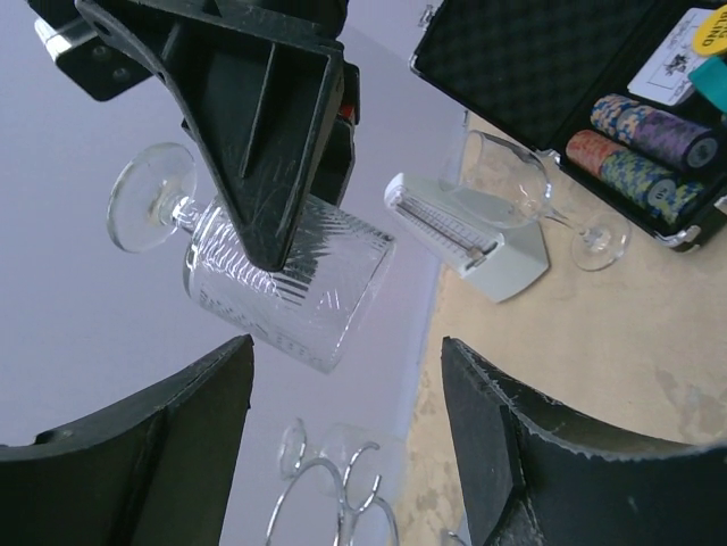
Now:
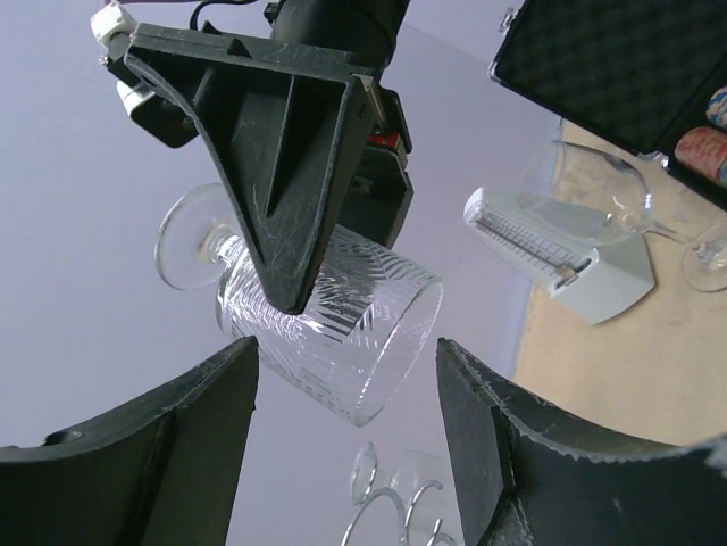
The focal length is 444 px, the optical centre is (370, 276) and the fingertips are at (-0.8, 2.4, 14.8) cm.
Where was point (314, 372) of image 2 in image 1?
[289, 330]
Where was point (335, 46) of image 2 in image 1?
[300, 15]
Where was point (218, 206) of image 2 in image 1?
[170, 167]
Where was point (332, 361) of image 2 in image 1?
[306, 319]
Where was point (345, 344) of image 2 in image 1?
[318, 303]
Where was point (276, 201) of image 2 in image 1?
[254, 163]
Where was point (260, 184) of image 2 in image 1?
[236, 146]
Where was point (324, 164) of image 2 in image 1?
[304, 131]
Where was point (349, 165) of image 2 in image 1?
[325, 133]
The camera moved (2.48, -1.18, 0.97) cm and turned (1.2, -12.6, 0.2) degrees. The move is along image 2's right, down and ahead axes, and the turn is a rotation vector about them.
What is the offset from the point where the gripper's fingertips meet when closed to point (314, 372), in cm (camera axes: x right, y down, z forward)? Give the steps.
Match in image 1: (289, 330)
Lens distortion: small
With the camera's turn undone = (289, 330) rotated by (-1.2, 12.6, -0.2) degrees = (388, 339)
Disparity in x = 388 - 314 = 74 px
Pixels from centre = 388 - 370 = 18 px
Depth = (focal length × move right - pixels from centre × move ahead) / disparity = (444 × 2.48 - 18 × 0.97) / 74 = (1101.12 - 17.46) / 74 = 1083.66 / 74 = 14.6 cm
Right of the camera = (x - centre x) × depth / focal length = (314 - 370) × 14.6 / 444 = -1.8 cm
Down from the camera = (y - centre y) × depth / focal length = (372 - 276) × 14.6 / 444 = 3.2 cm
Offset = (right, down, depth) - fingertips = (-1.8, 3.2, 14.6) - (-0.8, 2.4, 14.8) = (-1.0, 0.8, -0.2) cm
Would the fingertips close on that exact spot? yes
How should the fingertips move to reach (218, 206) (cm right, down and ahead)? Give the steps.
Match in image 1: (170, 167)
Lens distortion: small
With the camera's turn undone = (170, 167) rotated by (-1.2, 12.6, -0.2) degrees = (279, 184)
Disparity in x = 279 - 218 = 61 px
Pixels from centre = 279 - 370 = -91 px
Depth = (focal length × move right - pixels from centre × move ahead) / disparity = (444 × 2.48 - (-91) × 0.97) / 61 = (1101.12 - (-88.27)) / 61 = 1189.39 / 61 = 19.5 cm
Right of the camera = (x - centre x) × depth / focal length = (218 - 370) × 19.5 / 444 = -6.7 cm
Down from the camera = (y - centre y) × depth / focal length = (206 - 276) × 19.5 / 444 = -3.1 cm
Offset = (right, down, depth) - fingertips = (-6.7, -3.1, 19.5) - (-0.8, 2.4, 14.8) = (-5.9, -5.5, 4.7) cm
Would the fingertips close on that exact spot? no
